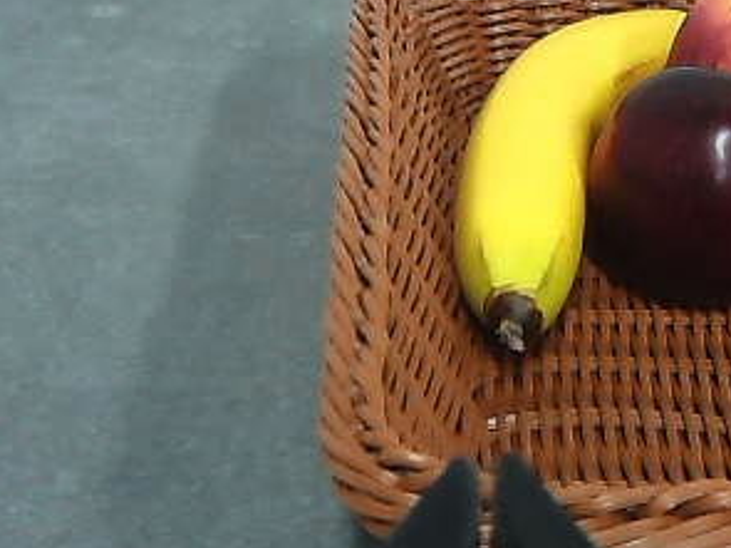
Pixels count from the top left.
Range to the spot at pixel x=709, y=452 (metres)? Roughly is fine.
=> 0.27
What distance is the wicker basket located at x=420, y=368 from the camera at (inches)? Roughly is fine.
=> 10
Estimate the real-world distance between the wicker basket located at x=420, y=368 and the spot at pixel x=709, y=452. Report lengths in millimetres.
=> 80
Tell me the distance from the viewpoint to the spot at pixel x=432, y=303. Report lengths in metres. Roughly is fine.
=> 0.28
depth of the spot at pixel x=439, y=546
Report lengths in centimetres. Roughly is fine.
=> 10
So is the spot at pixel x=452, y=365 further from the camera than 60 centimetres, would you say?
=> no
